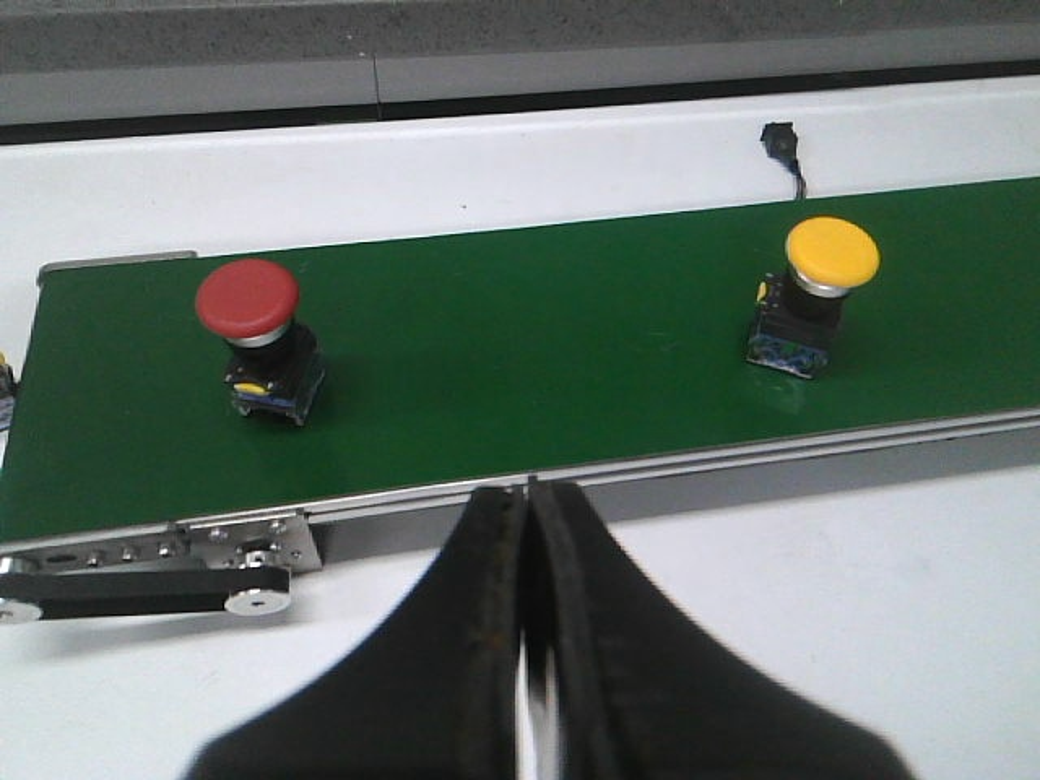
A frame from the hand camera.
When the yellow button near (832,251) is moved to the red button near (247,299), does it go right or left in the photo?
left

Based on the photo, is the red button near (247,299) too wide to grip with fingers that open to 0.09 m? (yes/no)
no

